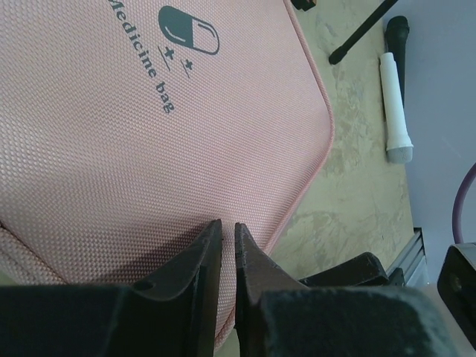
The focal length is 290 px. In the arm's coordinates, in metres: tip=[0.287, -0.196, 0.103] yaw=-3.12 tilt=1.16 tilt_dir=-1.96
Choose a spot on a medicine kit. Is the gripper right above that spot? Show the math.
Medicine kit: pixel (112, 149)
Going straight down, the gripper lands at: (226, 228)
Error right in the image ≈ -0.058 m
Error up in the image ≈ 0.031 m
Image right, in the arm's axes = (cos(yaw), sin(yaw)) = (cos(-3.12), sin(-3.12)) = (-1.000, -0.022)
Image up, in the arm's axes = (-sin(yaw), cos(yaw)) = (0.022, -1.000)
Move = error right × image right + error up × image up = -0.058 × (-1.000, -0.022) + 0.031 × (0.022, -1.000) = (0.059, -0.030) m
Target = tip + move = (0.287, -0.196) + (0.059, -0.030) = (0.346, -0.226) m
Length of the move = √(0.059² + (-0.030)²) = 0.066 m
Lined up (within 0.02 m)? 0.066 ≥ 0.02, so no
